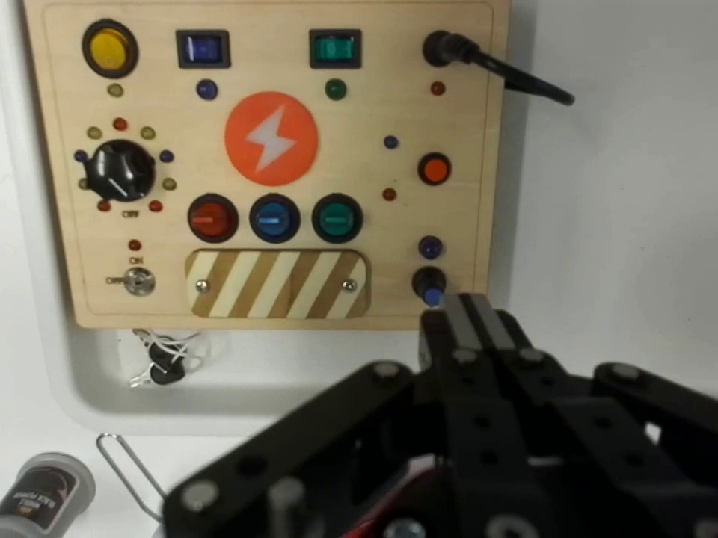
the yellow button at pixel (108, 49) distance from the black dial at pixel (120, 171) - 5.1 cm
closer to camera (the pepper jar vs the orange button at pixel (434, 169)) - The orange button
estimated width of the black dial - 3.1 cm
